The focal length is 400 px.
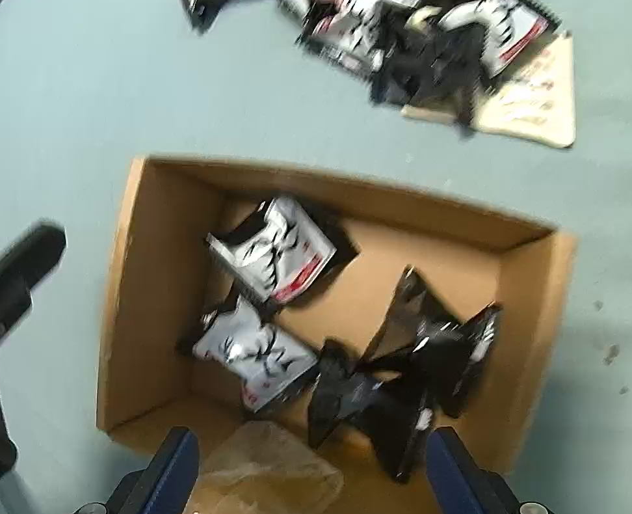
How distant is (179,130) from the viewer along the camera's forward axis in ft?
0.728

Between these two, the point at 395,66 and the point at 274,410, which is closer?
the point at 395,66

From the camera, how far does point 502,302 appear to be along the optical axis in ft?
0.492

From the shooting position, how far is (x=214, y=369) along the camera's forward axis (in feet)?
0.665

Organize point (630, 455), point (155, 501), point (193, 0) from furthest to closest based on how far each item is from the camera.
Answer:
point (193, 0)
point (630, 455)
point (155, 501)

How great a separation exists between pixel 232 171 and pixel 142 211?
4.2 centimetres

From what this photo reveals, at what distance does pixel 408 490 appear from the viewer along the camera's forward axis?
5.83 inches

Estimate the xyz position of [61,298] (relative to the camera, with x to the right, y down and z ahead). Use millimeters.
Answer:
(-178, 22, 240)

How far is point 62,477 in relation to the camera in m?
0.229

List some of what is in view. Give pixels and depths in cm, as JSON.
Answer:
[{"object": "brown cardboard box", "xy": [143, 278], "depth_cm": 16.6}]

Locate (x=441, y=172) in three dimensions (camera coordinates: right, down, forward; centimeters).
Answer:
(5.7, -4.0, 17.7)

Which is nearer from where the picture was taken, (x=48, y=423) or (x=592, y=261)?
(x=592, y=261)

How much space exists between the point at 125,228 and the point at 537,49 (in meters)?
0.214

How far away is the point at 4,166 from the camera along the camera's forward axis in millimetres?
285

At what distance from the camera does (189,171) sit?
16.9cm

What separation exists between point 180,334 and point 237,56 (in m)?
0.163

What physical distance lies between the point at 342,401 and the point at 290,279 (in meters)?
0.059

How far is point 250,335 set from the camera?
18.3 centimetres
